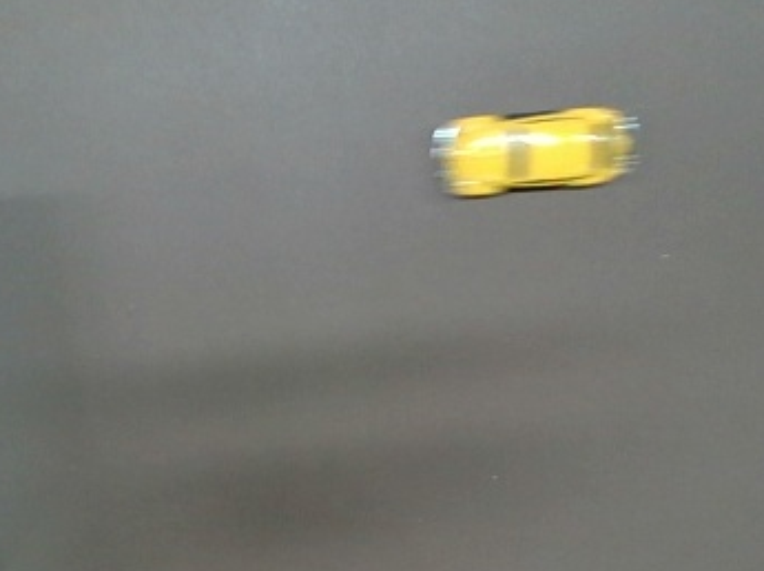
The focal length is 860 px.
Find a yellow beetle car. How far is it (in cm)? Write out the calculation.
Pixel: (583, 144)
Endpoints: (435, 159), (633, 143)
Apparent size = √((633 - 435)² + (159 - 143)²) = 199 px
Physical size ≈ 12.3 cm
Depth = focal length · physical size / apparent size = 860 · 12.3 / 199 = 53.2 cm
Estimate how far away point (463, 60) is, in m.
0.521
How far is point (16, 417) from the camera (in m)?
0.580
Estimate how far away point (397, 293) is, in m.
0.555
